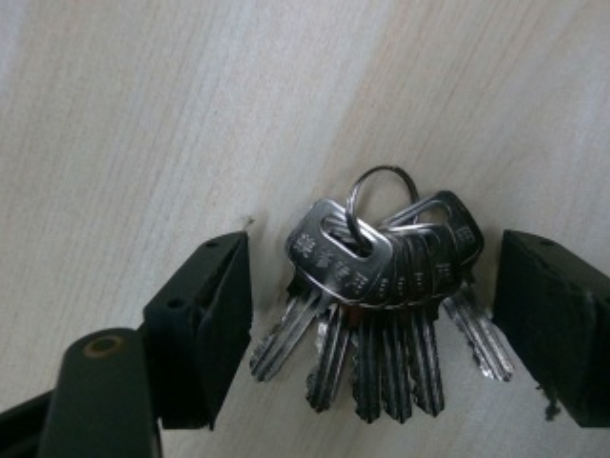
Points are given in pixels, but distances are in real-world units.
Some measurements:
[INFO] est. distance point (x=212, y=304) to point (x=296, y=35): 0.069 meters.
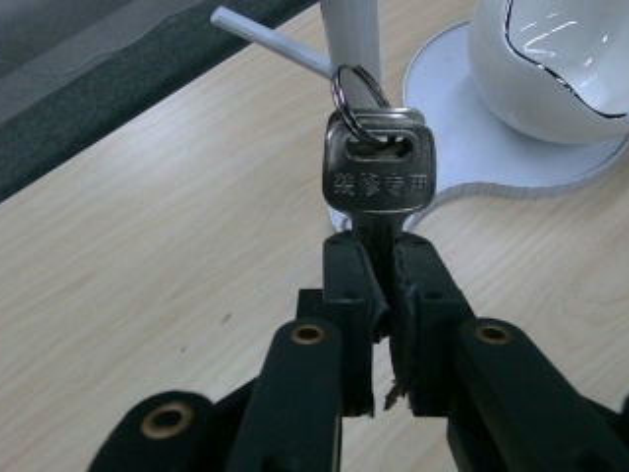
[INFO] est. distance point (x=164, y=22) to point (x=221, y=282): 1.021 meters.
